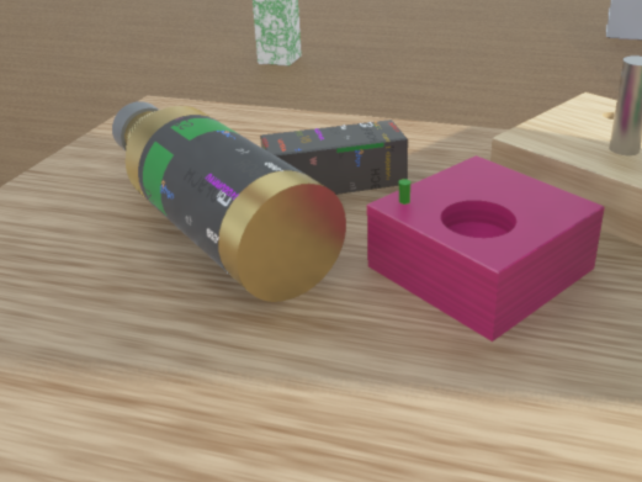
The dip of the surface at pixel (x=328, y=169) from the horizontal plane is 90 deg.
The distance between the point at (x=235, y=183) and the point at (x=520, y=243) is 12 centimeters.
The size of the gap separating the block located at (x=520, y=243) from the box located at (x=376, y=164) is 4 centimeters.
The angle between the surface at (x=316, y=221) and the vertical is 0 deg.
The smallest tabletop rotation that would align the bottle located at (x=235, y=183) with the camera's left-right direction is 55 deg.
